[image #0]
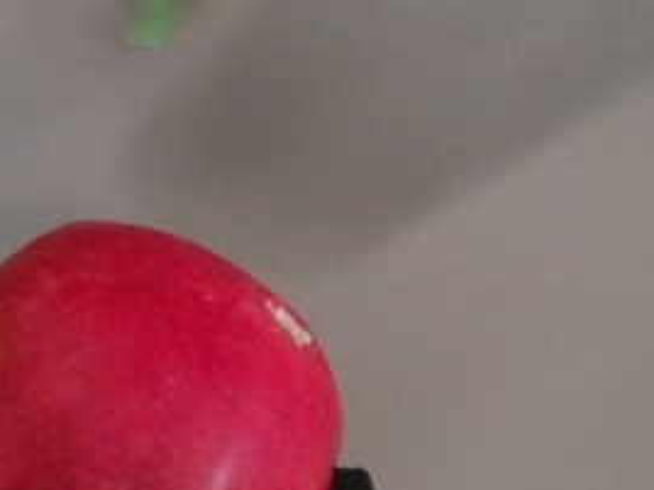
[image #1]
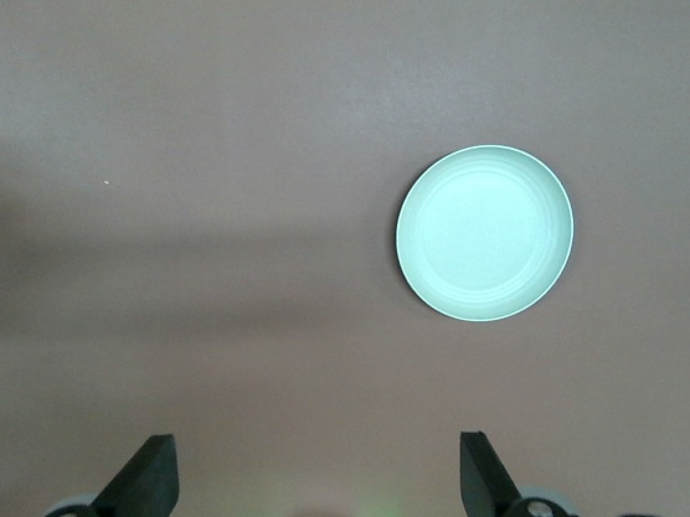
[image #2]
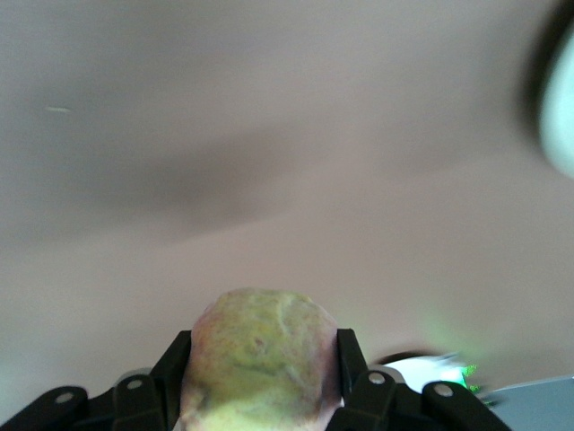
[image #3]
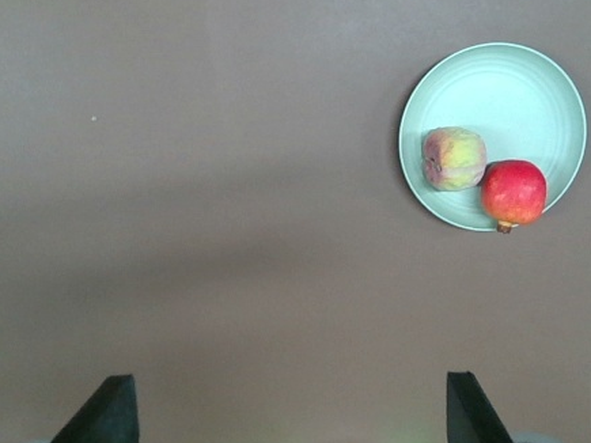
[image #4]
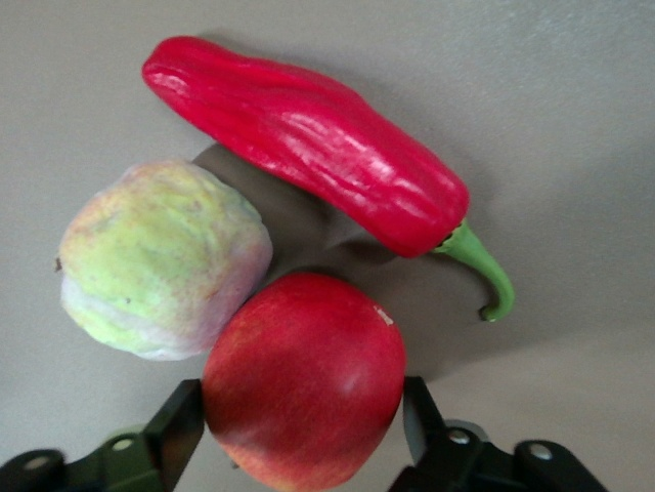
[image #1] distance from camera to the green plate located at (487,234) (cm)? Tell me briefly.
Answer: Its depth is about 61.7 cm.
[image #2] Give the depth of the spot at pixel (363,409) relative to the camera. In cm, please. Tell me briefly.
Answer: The camera is 9.3 cm from the spot at pixel (363,409).
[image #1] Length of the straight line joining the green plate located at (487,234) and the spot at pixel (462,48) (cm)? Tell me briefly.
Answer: 23.0 cm or so.
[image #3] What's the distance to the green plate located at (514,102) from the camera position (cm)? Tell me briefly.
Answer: Around 61.1 cm.
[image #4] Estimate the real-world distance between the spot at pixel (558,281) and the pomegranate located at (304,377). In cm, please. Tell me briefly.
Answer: The distance is about 11.0 cm.
